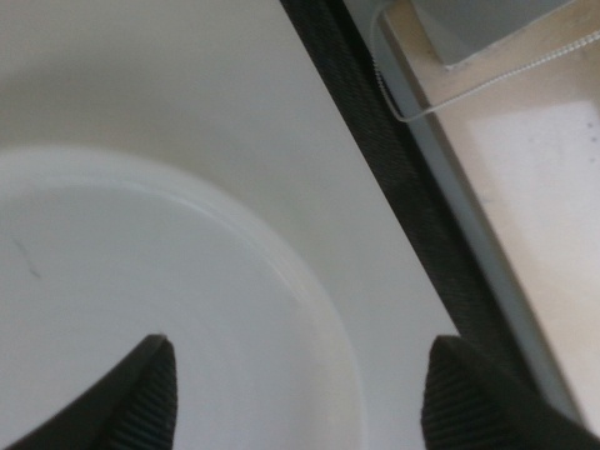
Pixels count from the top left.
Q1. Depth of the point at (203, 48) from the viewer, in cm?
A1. 18.6 centimeters

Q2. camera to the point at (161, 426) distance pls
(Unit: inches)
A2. 4.2 inches

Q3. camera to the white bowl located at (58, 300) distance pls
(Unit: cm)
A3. 18.8 centimeters

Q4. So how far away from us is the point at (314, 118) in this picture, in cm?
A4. 19.2 centimeters

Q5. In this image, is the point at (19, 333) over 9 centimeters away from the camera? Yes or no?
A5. yes

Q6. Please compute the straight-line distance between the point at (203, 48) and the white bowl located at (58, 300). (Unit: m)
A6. 0.098 meters

